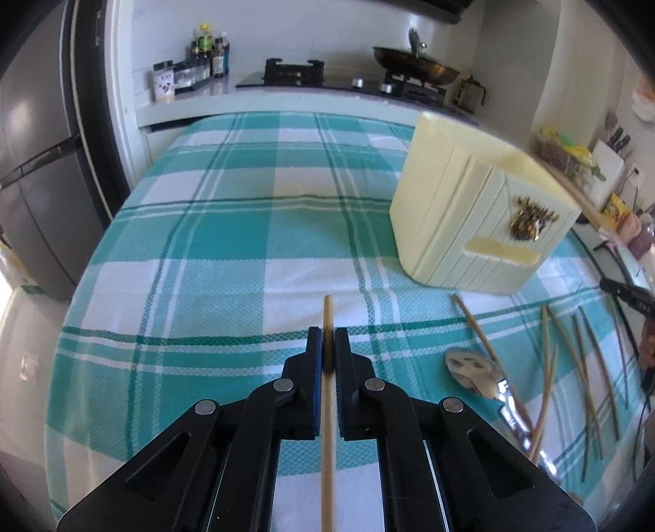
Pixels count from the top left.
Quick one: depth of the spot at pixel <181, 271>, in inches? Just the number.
7.6
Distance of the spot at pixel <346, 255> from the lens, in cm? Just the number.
22.9
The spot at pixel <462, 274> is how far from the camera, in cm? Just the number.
20.2
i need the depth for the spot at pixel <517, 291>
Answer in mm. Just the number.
231
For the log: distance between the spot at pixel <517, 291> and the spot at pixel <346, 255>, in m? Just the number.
0.208
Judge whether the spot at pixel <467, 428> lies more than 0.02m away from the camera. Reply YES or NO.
YES
